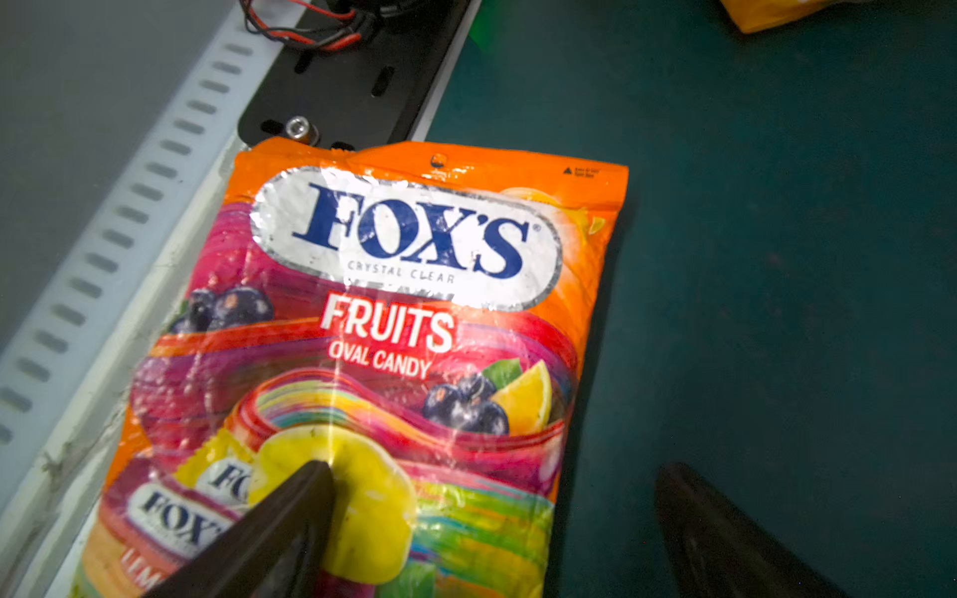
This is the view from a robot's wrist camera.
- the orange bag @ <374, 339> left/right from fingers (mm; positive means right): -33
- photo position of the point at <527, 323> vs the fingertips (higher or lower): higher
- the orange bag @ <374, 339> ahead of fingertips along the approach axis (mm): 19
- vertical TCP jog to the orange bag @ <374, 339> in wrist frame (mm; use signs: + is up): +33
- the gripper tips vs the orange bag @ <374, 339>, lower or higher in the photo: lower
